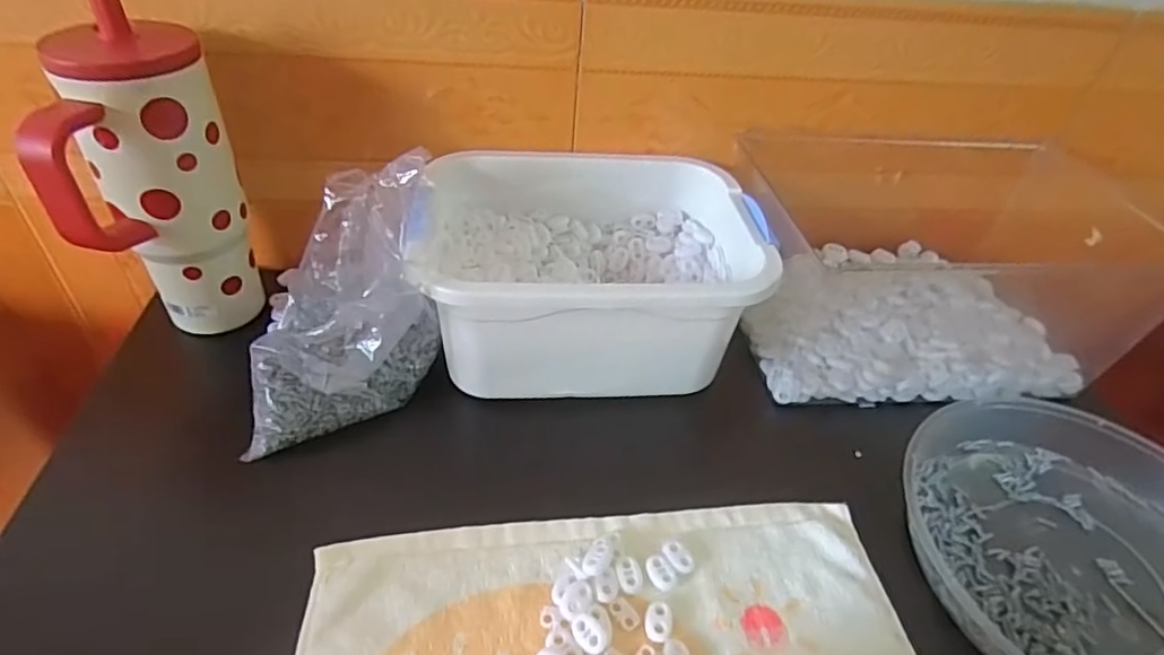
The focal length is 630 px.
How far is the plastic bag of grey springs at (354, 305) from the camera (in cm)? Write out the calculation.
Endpoints: (420, 148), (244, 461)
Physical span: about 24.3 cm
Span in pixels = sqrt((420 - 244)^2 + (461 - 148)^2) = 359 px
Depth = focal length * physical span / span in pixels = 630 * 24.3 / 359 = 42.6 cm
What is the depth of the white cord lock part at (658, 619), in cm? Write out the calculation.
Endpoints: (658, 601), (658, 643)
Physical span: about 2.3 cm
Span in pixels = 643 - 601 = 42 px
Depth = focal length * physical span / span in pixels = 630 * 2.3 / 42 = 34.5 cm
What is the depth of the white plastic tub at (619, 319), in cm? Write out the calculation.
Endpoints: (408, 273), (783, 273)
Physical span: about 29.1 cm
Span in pixels = 783 - 408 = 375 px
Depth = focal length * physical span / span in pixels = 630 * 29.1 / 375 = 48.9 cm
